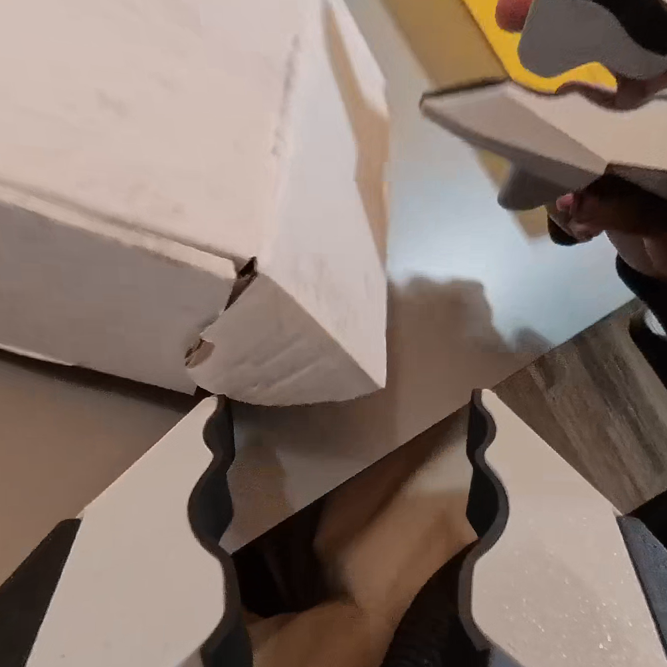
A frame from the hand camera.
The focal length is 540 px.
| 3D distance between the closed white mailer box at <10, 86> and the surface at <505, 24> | 214 mm. |
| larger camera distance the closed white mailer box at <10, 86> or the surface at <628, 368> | The surface at <628, 368>. |
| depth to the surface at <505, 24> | 264 mm. |
